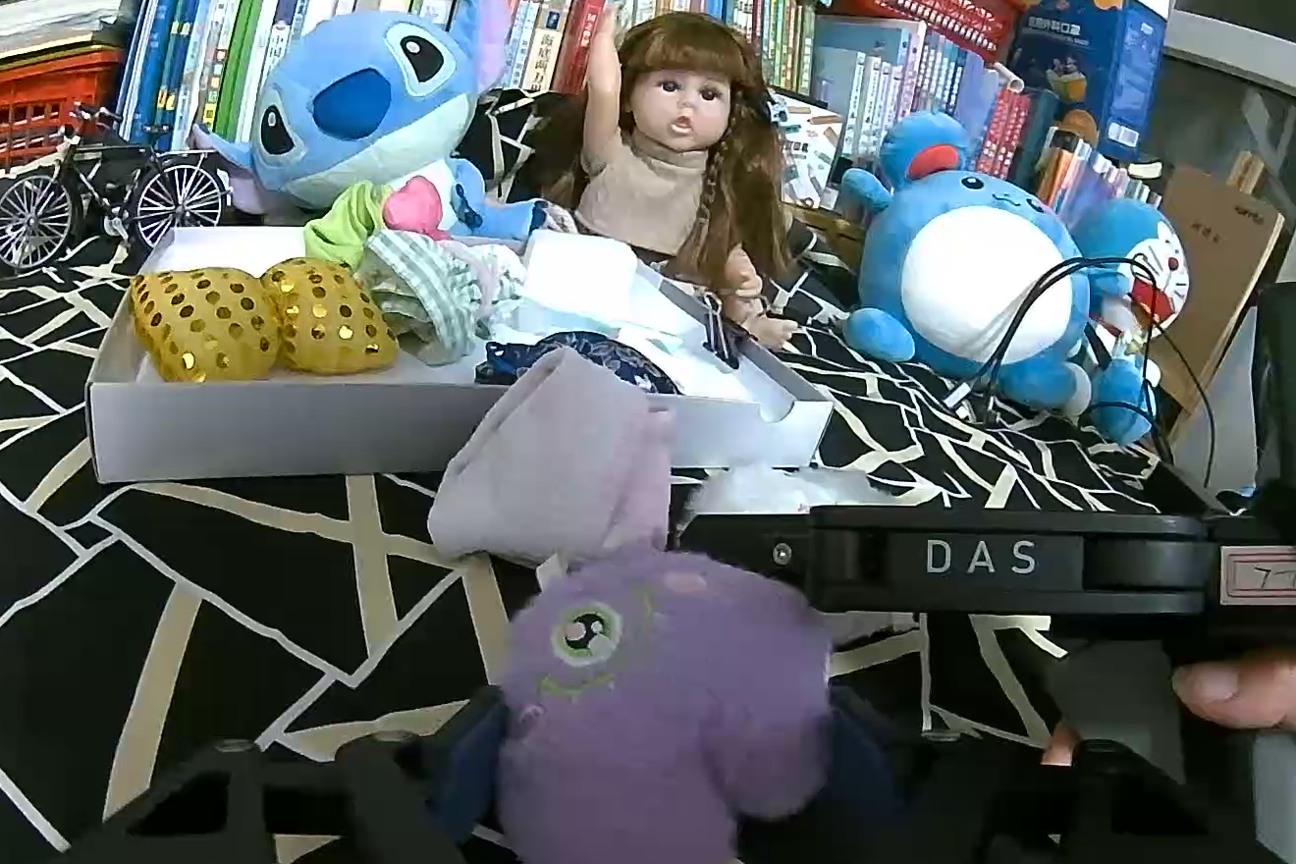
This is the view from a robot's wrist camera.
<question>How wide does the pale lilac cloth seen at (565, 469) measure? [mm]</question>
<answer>Approximately 66 millimetres</answer>
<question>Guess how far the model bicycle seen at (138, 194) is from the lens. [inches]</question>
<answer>Approximately 13.9 inches</answer>
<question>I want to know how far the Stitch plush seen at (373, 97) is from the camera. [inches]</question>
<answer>Approximately 13.5 inches</answer>
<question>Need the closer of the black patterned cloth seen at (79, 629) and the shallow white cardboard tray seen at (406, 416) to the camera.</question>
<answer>The black patterned cloth</answer>
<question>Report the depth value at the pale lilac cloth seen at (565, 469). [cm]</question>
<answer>Approximately 19.9 centimetres</answer>
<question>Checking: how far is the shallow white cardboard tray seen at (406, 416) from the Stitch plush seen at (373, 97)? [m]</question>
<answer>Approximately 0.250 metres</answer>
